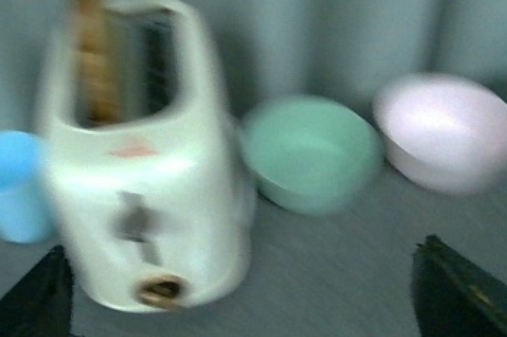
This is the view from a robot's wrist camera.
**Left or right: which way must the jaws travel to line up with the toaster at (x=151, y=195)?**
Looks like left.

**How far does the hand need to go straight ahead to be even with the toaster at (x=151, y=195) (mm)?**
About 219 mm along the axis.

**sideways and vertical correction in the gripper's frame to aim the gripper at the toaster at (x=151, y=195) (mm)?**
It's 28 mm to the left and 142 mm down in the gripper's frame.

